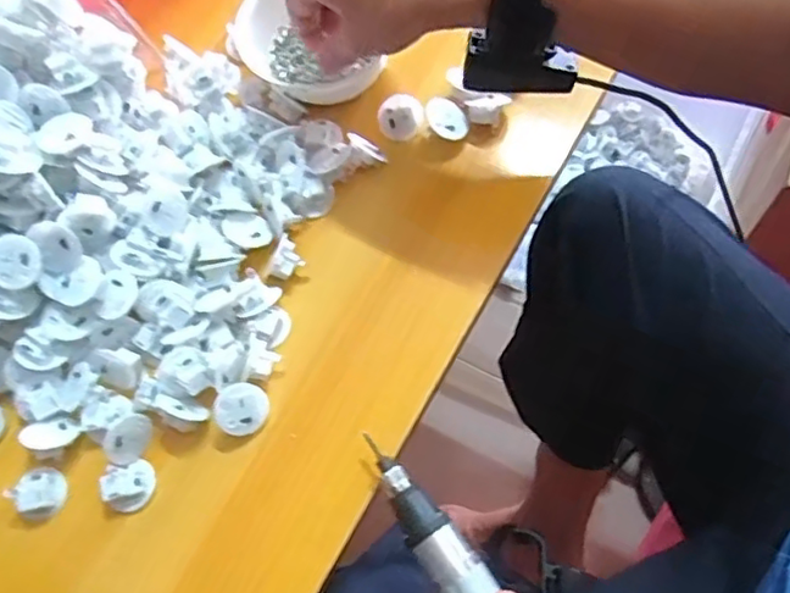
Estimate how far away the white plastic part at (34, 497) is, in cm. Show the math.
Edge pixels: (6, 494), (68, 494)
Real size: about 3.9 cm
Apparent size = 68 - 6 = 62 px
Focal length: about 710 px
Distance from the camera = focal length * real size / apparent size = 710 * 3.9 / 62 = 44.7 cm
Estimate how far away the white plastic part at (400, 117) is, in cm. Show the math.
Edge pixels: (400, 93), (400, 141)
Real size: about 3.6 cm
Apparent size = 141 - 93 = 48 px
Distance from the camera = focal length * real size / apparent size = 710 * 3.6 / 48 = 53.2 cm
